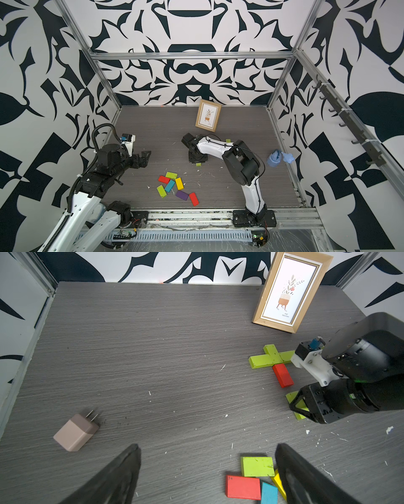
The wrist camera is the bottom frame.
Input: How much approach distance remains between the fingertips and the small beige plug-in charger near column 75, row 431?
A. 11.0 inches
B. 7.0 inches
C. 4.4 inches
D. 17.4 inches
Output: C.
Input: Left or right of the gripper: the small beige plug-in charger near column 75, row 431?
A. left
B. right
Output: A.
